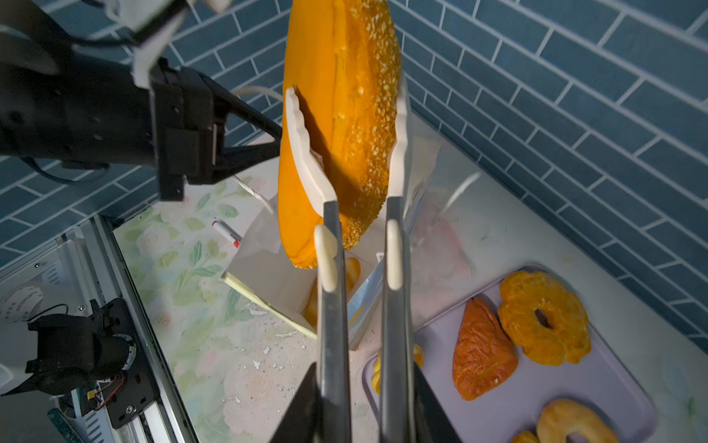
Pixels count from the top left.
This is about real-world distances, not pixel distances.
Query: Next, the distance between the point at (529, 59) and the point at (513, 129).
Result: 111 mm
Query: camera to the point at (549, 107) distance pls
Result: 400 mm
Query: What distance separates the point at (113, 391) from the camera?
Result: 413 mm
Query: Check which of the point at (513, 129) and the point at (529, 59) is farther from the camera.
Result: the point at (513, 129)
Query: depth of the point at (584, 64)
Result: 337 mm
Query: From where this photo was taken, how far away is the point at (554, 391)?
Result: 398 mm
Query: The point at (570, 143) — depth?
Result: 404 mm
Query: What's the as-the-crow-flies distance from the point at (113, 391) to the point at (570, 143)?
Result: 845 mm
